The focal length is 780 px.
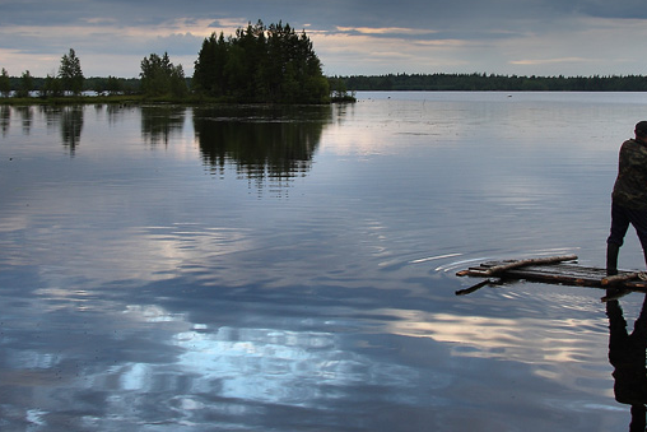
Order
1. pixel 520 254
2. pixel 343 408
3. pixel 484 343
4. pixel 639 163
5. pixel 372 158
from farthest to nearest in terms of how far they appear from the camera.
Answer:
pixel 372 158, pixel 520 254, pixel 639 163, pixel 484 343, pixel 343 408

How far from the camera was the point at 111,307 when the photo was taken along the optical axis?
14.9 meters

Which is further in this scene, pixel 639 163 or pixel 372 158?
pixel 372 158

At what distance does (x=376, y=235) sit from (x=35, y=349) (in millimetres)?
12546

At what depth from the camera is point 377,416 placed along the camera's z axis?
10.2 m

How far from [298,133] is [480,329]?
6212 centimetres

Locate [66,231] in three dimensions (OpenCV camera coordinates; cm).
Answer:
(-776, 48, 2288)

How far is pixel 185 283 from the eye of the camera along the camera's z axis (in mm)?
17045

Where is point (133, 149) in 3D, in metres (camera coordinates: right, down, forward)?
(-13.63, -4.71, 54.21)

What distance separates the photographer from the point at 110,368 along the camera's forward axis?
1156cm

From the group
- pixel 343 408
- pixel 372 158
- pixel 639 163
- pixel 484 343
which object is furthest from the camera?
pixel 372 158

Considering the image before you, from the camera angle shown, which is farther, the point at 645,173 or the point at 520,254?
the point at 520,254

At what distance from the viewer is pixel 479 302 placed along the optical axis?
52.7ft

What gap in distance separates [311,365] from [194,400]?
2134 mm

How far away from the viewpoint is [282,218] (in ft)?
85.2

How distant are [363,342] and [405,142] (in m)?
52.0

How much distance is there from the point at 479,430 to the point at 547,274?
8.05 metres

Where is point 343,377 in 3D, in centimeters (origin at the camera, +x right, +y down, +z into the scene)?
(25, 229, 1150)

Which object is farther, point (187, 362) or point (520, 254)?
point (520, 254)

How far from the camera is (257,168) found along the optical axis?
41.8m

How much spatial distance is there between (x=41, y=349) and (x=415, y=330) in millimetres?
6320

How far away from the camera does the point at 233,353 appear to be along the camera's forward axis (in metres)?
12.5

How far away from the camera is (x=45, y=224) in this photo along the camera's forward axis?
78.4ft
